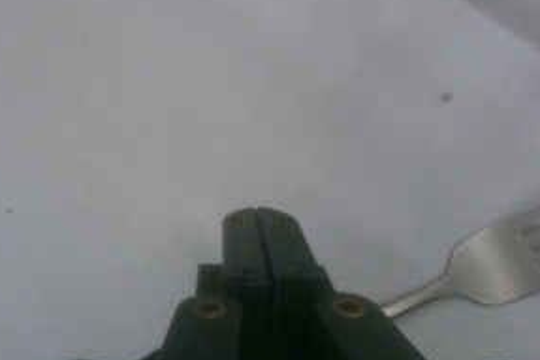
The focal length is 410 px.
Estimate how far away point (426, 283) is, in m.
0.132
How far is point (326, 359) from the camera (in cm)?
6.5
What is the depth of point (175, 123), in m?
0.155
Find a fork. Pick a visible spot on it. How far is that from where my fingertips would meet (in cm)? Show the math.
Where the fingertips would meet: at (252, 237), depth ≈ 11.2 cm
Fork: at (516, 253), depth ≈ 13.1 cm
Ahead = object depth − fingertip depth = 13.1 − 11.2 = 1.9 cm
Right of the fingertips ≈ 8.7 cm
Down from the fingertips ≈ 0.6 cm
Distance = √(ahead² + right² + down²) = √(1.9² + 8.7² + 0.6²) = 8.9 cm
